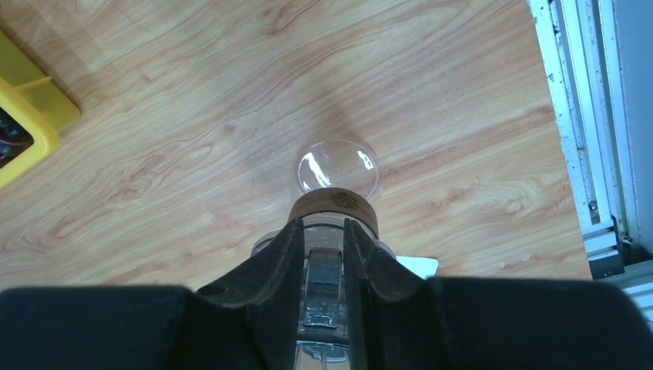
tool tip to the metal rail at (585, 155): 12.4 inches
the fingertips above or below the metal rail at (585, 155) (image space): below
